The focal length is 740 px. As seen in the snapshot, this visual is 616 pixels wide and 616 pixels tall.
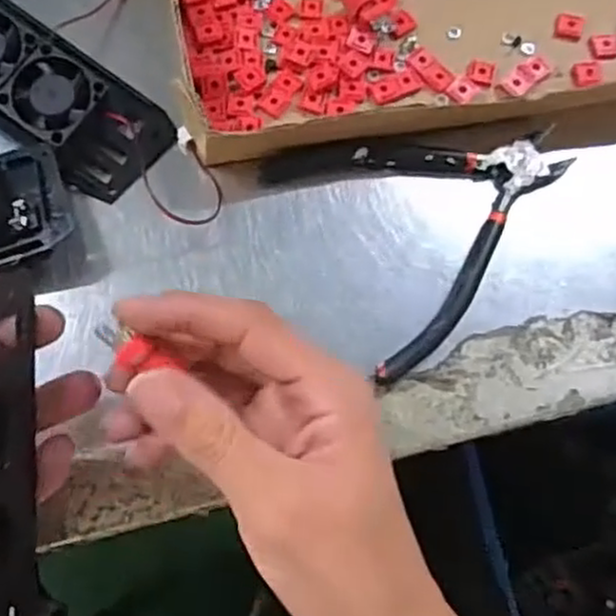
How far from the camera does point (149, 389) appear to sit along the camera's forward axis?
227 mm

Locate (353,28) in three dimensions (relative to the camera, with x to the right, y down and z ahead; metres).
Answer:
(0.023, -0.146, 0.383)

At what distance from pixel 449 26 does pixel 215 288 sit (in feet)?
0.631

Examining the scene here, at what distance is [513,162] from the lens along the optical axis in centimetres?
37.1

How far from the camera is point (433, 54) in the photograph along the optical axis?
0.390 metres

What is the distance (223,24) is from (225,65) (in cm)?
2.6

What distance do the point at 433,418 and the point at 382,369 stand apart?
3.3cm

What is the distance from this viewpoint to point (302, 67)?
37.8 cm

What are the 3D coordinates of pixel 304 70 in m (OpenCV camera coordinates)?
(-0.003, -0.122, 0.377)

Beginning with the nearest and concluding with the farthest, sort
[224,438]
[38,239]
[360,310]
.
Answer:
[224,438] < [38,239] < [360,310]

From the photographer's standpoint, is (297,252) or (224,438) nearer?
(224,438)

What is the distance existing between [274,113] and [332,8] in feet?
0.240

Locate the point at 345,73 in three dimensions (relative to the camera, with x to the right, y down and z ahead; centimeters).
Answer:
(1.8, -12.1, 37.8)

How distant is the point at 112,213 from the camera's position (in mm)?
353

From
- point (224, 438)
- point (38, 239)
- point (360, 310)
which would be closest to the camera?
point (224, 438)

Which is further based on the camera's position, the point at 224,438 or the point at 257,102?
the point at 257,102

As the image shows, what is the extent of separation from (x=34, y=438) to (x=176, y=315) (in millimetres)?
79

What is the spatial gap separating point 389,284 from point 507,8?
17.4 centimetres

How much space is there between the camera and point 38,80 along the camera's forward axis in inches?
13.31

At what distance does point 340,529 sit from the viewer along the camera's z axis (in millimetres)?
233

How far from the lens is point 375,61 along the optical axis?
38.3 cm

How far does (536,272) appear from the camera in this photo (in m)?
0.367

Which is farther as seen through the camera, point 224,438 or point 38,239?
point 38,239
